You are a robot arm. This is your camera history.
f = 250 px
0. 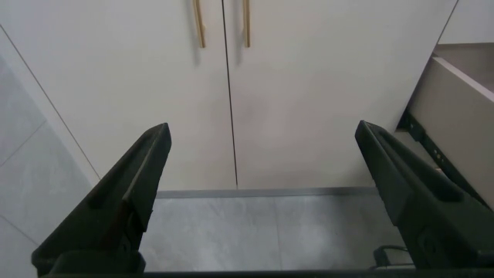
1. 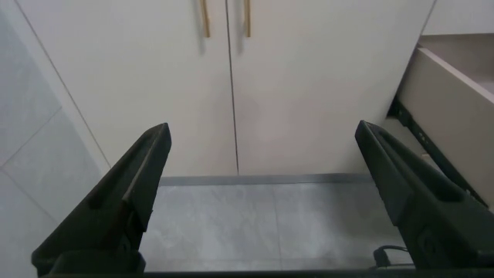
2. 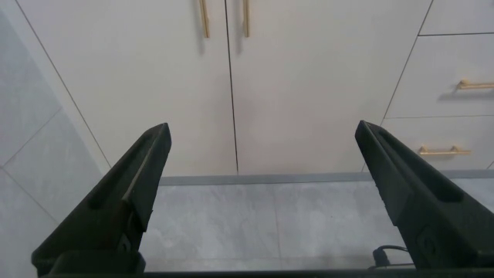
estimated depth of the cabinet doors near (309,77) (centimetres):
60.5
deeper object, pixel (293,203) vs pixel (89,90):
pixel (293,203)
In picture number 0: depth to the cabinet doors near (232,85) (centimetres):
53.8
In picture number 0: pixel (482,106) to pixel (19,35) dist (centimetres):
82.7
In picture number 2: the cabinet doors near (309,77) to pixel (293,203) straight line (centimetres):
47.9
